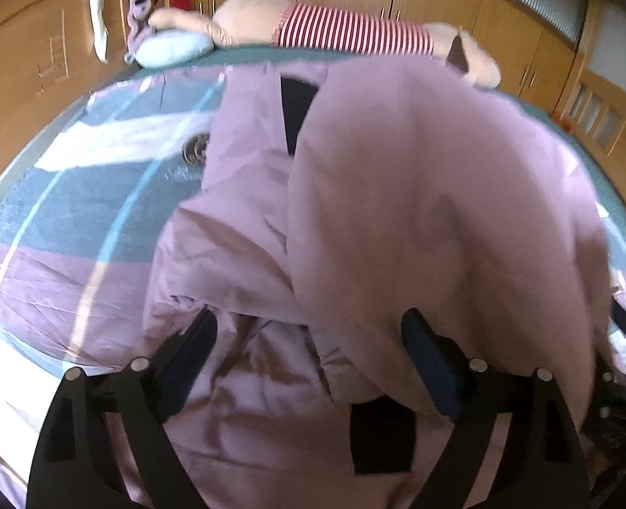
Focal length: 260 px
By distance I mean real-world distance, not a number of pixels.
* **line length pixel 183,147 to pixel 344,288:** 285 mm.
* **deeper of pixel 183,147 and pixel 321,132:** Pixel 183,147.
* **pixel 321,132 to pixel 223,239 dist:** 78 mm.
* **distance camera to pixel 262,463:** 88 mm.
* **estimated depth of pixel 259,427:** 101 mm.
* **depth of pixel 409,277:** 116 mm.
* **viewer distance to pixel 223,239:** 138 mm.
